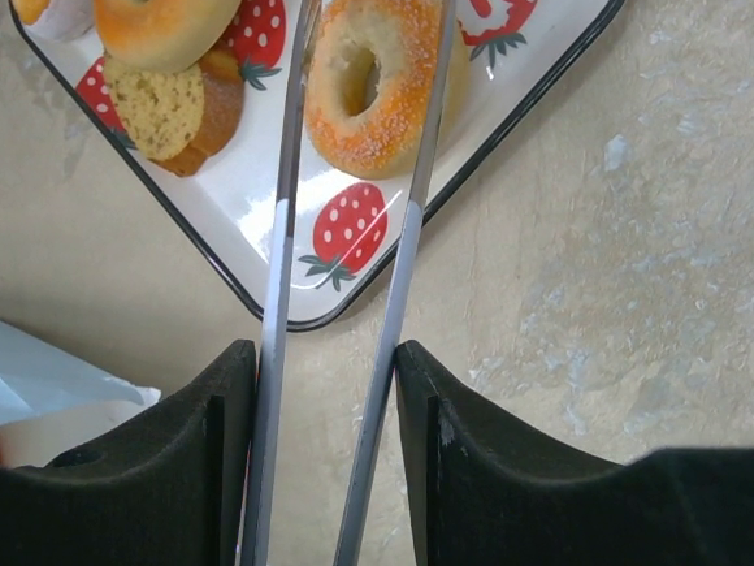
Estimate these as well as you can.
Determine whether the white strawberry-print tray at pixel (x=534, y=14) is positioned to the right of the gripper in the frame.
yes
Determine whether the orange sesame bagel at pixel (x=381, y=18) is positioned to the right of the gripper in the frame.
yes
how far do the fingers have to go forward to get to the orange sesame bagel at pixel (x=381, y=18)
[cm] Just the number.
18.0
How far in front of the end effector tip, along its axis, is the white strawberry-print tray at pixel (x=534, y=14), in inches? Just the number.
7.2
